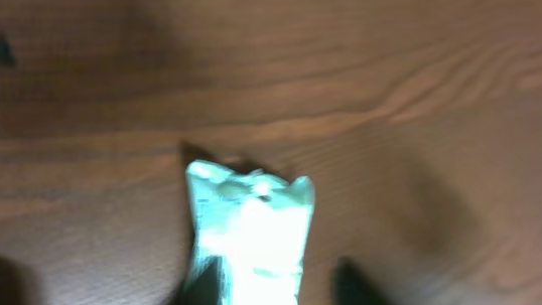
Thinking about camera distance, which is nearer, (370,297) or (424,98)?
(370,297)

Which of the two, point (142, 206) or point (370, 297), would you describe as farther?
point (142, 206)

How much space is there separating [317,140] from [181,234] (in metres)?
0.118

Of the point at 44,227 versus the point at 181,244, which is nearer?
the point at 44,227

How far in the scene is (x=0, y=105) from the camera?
0.162 meters

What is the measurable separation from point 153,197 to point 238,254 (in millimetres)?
60

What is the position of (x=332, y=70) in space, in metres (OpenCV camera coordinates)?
(0.049, -0.065, 0.260)

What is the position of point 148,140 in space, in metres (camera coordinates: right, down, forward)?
(-0.072, -0.007, 0.192)

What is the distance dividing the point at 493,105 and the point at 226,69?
1.039 feet

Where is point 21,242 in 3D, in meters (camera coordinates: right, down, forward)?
(-0.123, 0.044, 0.161)

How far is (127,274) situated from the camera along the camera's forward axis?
0.181 metres

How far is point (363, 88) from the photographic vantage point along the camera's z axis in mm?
274

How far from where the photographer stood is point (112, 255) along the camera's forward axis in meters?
0.179

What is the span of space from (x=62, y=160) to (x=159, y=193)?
0.052m

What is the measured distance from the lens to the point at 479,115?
1.145 feet

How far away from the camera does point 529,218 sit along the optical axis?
38.1 cm

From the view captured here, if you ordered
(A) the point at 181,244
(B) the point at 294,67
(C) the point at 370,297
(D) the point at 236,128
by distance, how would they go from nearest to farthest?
(C) the point at 370,297, (A) the point at 181,244, (D) the point at 236,128, (B) the point at 294,67

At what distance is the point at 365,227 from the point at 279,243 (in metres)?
0.086

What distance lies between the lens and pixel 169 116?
0.199 m

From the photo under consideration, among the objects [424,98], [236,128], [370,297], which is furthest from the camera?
[424,98]

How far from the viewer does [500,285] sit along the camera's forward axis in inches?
13.54

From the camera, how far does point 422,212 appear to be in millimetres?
296

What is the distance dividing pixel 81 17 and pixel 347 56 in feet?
0.618
